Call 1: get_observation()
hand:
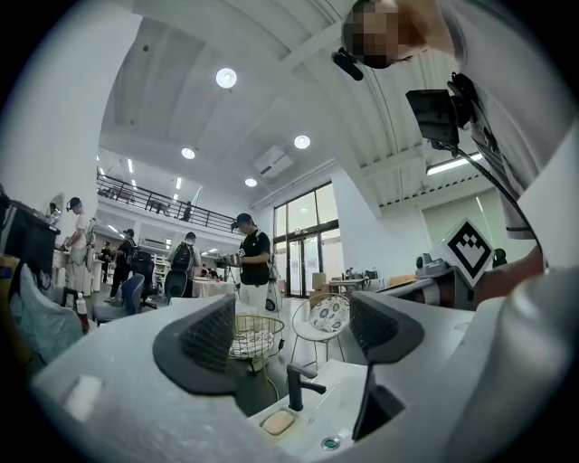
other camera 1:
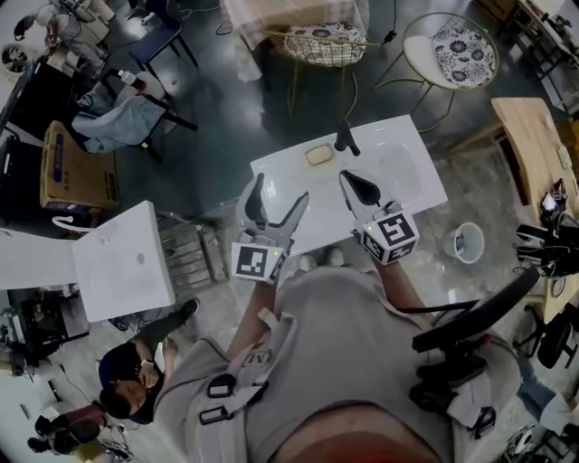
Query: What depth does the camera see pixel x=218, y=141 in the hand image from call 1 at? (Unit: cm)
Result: around 447 cm
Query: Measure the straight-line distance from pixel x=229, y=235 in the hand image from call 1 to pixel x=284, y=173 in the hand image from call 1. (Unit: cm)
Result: around 382 cm
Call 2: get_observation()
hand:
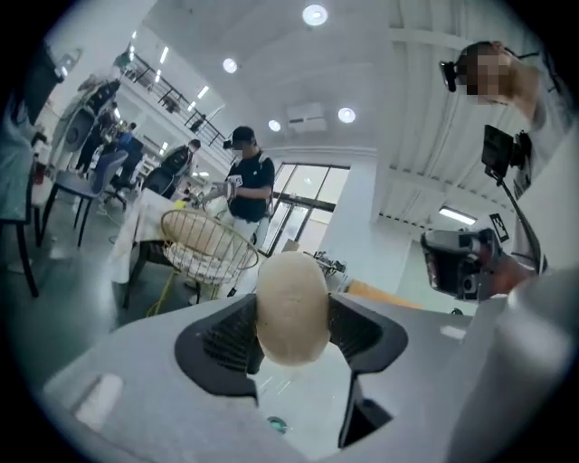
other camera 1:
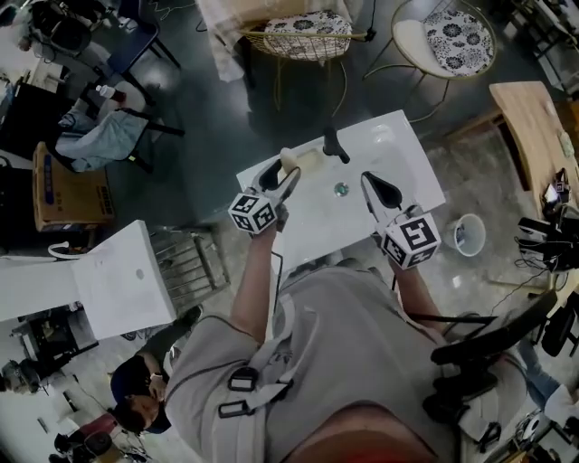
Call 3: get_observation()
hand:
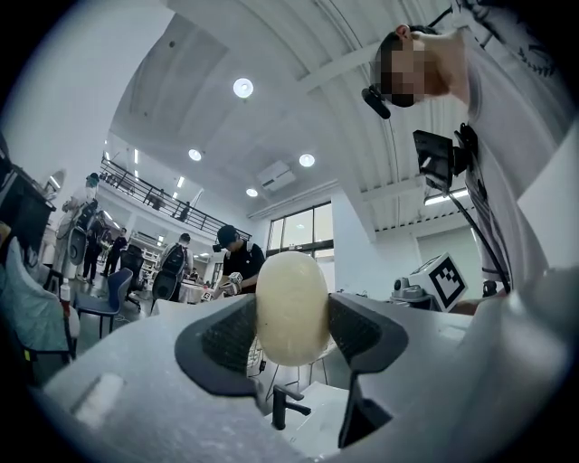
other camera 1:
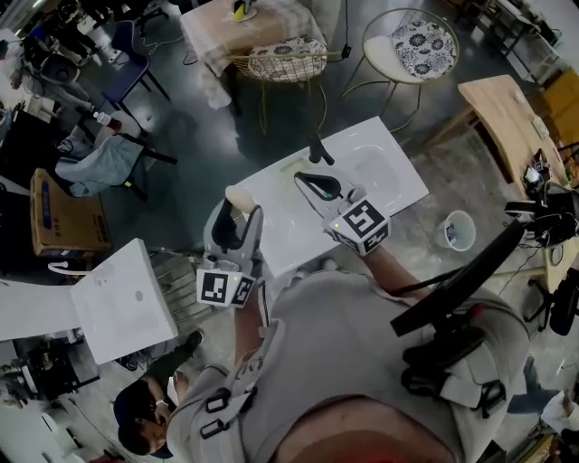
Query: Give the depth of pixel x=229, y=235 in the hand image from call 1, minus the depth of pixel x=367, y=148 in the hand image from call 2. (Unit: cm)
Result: 192 cm
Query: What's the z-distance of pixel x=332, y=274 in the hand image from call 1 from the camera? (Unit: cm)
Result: around 426 cm
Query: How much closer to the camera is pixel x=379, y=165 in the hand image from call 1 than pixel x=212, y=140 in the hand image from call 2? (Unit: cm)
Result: 271 cm
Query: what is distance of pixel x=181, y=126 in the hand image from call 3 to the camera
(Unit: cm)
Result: around 371 cm
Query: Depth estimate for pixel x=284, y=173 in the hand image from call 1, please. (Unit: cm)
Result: around 591 cm
